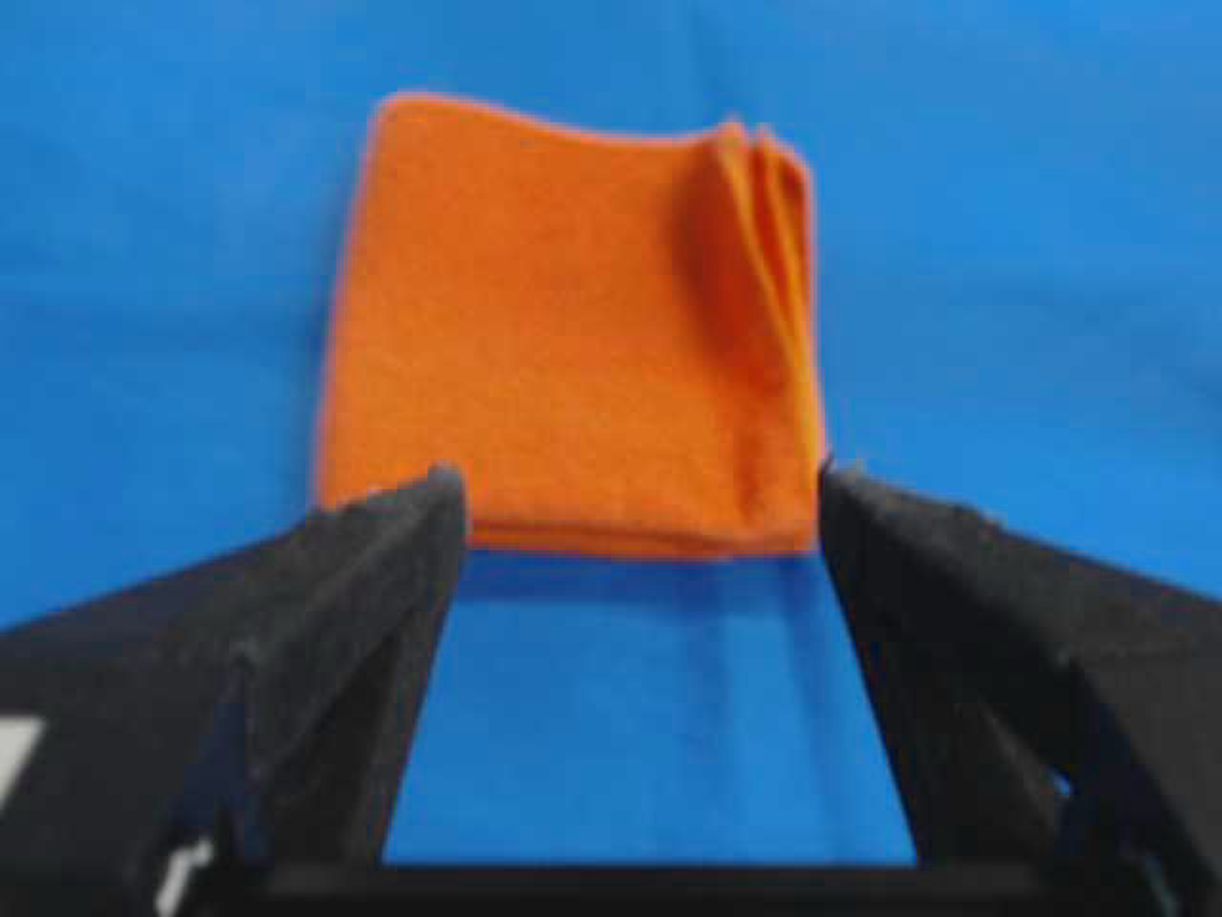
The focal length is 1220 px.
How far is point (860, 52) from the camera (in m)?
0.446
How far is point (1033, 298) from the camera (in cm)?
40.0
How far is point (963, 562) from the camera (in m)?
0.117
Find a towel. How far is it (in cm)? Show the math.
Position in the image: (575, 310)
Endpoints: (333, 309), (812, 353)
Size in the image = sqrt((812 - 333)**2 + (353 - 309)**2) = 481 px
Actual size ~ 14.5 cm
Depth = focal length * actual size / size in the image = 1220 * 14.5 / 481 = 36.8 cm
